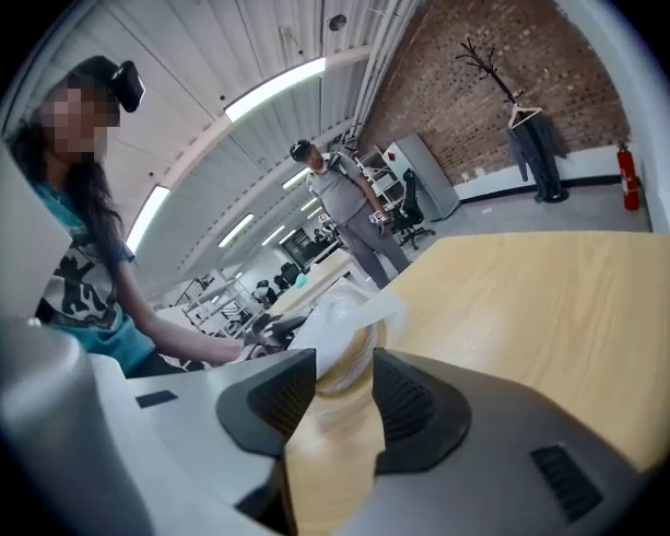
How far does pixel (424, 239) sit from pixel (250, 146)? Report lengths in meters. ~3.19 meters
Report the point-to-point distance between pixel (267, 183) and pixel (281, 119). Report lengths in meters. I get 1.46 meters.
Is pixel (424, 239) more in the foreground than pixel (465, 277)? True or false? false
